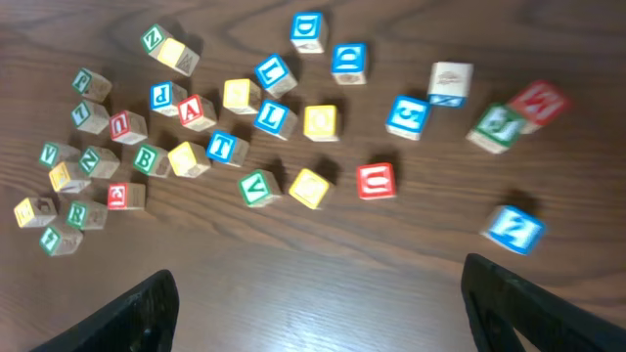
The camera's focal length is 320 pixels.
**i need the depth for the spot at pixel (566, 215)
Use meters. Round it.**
About 0.27 meters.

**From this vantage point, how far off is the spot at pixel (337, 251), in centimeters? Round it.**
About 32 centimeters.

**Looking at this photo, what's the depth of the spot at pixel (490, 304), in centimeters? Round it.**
About 8 centimeters.

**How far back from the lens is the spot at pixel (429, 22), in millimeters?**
About 321 millimeters.

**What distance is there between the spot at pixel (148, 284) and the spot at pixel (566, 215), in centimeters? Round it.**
About 32 centimeters.

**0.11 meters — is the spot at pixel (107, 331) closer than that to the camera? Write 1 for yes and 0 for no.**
1

